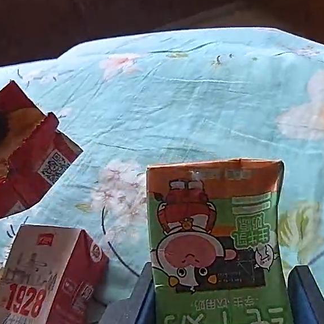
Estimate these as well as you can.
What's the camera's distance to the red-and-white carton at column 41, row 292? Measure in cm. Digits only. 14.8
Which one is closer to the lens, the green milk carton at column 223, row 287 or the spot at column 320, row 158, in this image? green milk carton at column 223, row 287
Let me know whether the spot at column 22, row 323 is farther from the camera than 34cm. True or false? False.
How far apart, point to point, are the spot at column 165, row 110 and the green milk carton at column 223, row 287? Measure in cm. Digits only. 16.8
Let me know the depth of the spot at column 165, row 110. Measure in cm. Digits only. 24.9
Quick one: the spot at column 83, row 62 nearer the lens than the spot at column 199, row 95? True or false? False.
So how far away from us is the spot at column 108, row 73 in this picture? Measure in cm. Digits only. 31.9
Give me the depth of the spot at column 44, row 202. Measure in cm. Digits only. 22.9
